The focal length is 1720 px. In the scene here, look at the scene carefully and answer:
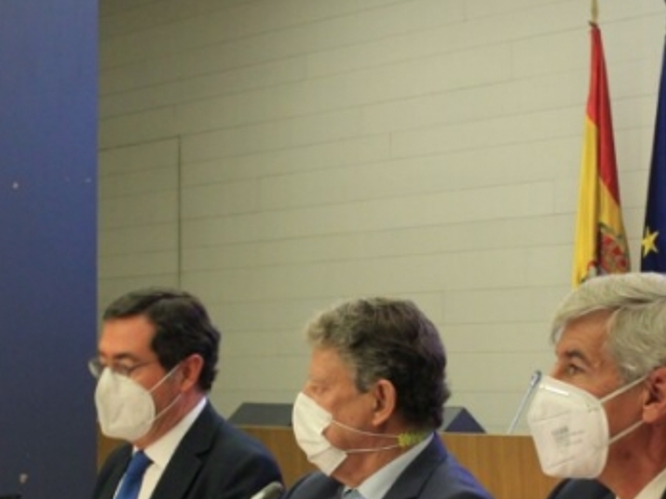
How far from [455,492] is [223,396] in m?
5.74

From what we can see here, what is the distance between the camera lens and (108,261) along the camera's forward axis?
9.18 meters

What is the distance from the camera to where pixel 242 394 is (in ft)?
26.9

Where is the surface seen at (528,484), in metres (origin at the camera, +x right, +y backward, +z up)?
(0.52, -4.54, -0.62)

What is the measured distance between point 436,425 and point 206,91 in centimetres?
583

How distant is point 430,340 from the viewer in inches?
114

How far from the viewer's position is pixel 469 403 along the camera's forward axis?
7009mm

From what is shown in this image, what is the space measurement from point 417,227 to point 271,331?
1.08 metres

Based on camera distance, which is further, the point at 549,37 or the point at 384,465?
the point at 549,37

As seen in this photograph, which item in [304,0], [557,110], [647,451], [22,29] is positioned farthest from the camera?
[304,0]

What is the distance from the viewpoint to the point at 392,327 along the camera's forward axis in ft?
9.40

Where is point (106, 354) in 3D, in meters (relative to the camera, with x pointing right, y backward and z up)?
(-0.46, -3.53, -0.21)

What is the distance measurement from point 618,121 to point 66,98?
2.37 meters

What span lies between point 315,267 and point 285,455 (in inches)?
84.2

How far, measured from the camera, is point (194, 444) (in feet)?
11.0

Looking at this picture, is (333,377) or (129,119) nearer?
(333,377)

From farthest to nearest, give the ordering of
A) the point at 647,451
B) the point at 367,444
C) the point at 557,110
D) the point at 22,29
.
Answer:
1. the point at 557,110
2. the point at 22,29
3. the point at 367,444
4. the point at 647,451

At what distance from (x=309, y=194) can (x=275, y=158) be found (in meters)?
0.32

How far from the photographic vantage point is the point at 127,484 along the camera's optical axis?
135 inches

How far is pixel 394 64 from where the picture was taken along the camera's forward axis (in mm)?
7504

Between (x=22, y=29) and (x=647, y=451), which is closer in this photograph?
(x=647, y=451)

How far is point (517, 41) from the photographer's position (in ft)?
22.8

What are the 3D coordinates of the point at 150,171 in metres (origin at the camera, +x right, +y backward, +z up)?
(-0.93, -8.91, 0.40)
